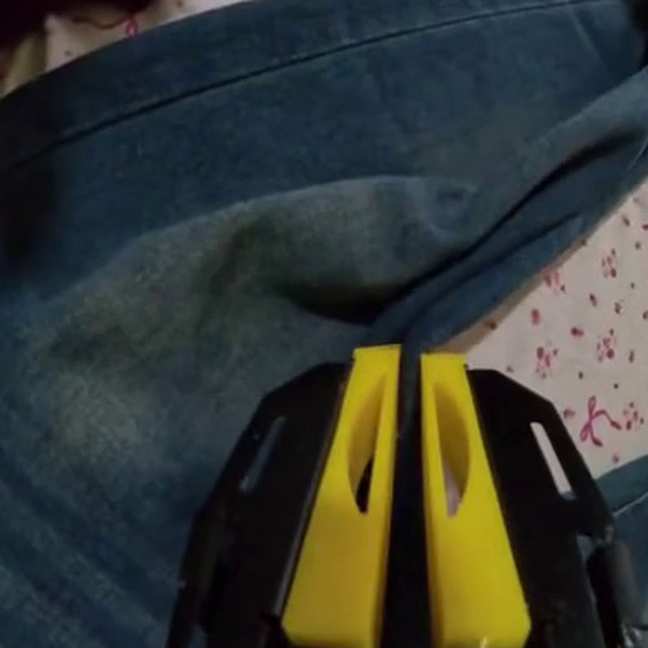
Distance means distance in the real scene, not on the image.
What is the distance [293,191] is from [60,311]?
0.305ft

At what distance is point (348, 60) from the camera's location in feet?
0.640

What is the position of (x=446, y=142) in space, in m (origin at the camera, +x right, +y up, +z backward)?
(0.054, 0.086, -0.205)

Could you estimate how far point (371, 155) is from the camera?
0.195m

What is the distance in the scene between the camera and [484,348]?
8.02 inches

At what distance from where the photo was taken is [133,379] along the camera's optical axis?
15.7 centimetres

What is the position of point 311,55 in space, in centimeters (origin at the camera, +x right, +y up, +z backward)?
(-0.9, 11.8, -19.0)

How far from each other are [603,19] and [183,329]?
33.2 cm

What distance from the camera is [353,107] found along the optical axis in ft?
0.635

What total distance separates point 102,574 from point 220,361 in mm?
92

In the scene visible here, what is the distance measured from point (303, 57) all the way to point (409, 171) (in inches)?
2.75

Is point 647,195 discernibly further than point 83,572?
Yes

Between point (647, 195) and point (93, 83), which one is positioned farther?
point (647, 195)

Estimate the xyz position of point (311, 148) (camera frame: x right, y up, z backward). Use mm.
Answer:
(-7, 72, -187)

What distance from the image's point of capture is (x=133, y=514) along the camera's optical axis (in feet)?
0.510

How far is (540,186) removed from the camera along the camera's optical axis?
0.706ft

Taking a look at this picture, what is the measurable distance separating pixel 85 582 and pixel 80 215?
0.134 meters

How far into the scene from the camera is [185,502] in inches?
6.33

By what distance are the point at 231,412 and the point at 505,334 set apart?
12.8 cm

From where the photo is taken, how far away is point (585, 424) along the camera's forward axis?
21.5 cm

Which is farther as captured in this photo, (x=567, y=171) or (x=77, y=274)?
(x=567, y=171)
